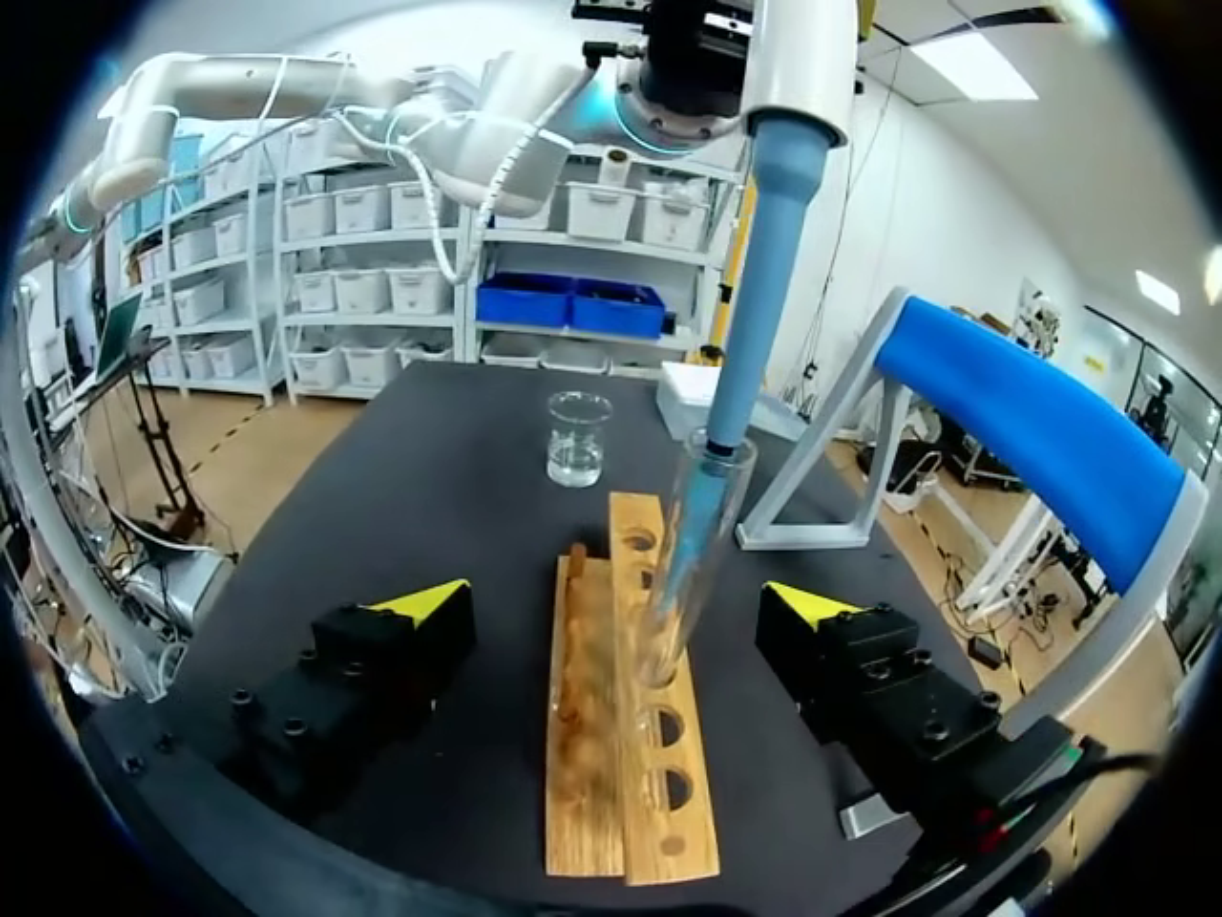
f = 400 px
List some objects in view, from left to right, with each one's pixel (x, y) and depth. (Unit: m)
- white storage bin: [316, 293], 1.595 m
- white storage bin: [317, 363], 1.677 m
- white storage bin: [363, 291], 1.576 m
- white box: [365, 209], 1.397 m
- white storage bin: [371, 360], 1.770 m
- white storage bin: [417, 289], 1.600 m
- white storage bin: [505, 350], 2.029 m
- blue plastic bin: [514, 298], 1.615 m
- white storage bin: [594, 211], 1.436 m
- blue plastic bin: [602, 306], 1.656 m
- white storage bin: [673, 216], 1.512 m
- white metal shelf: [684, 341], 1.859 m

